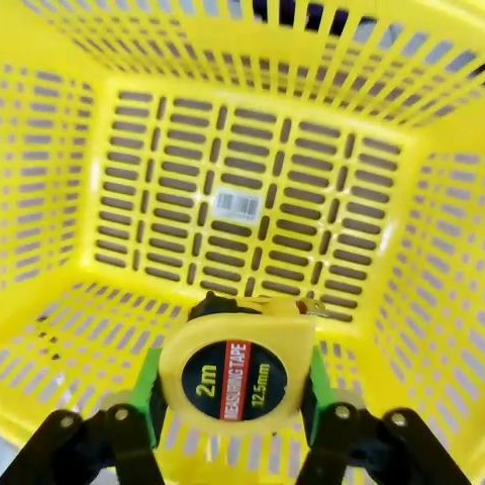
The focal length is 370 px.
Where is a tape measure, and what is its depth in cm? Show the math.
Location: (230, 376)
Edge pixels: (160, 358), (308, 369)
Apparent span = √((308 − 160)² + (369 − 358)²) = 148 px
Physical span ≈ 4.9 cm
Depth = focal length × physical span ÷ apparent span = 370 × 4.9 ÷ 148 = 12.3 cm
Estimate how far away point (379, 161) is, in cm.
27.9
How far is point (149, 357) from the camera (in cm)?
12.8
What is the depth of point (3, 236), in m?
0.232
